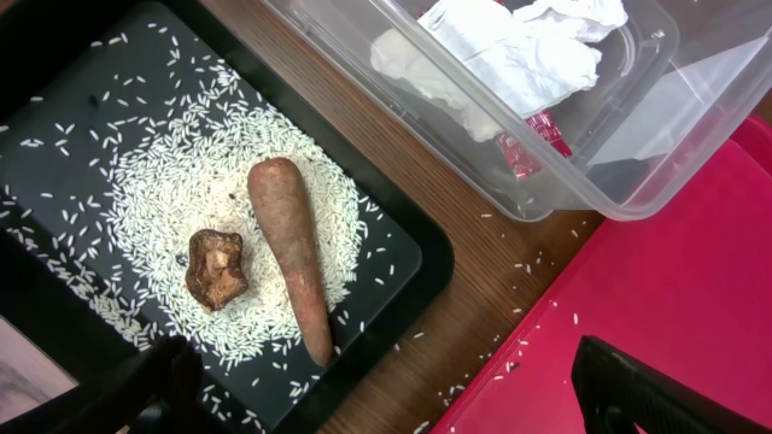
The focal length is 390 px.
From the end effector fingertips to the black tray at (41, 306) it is 9 inches.
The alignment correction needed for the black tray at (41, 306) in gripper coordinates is 8 inches to the left and 3 inches down.
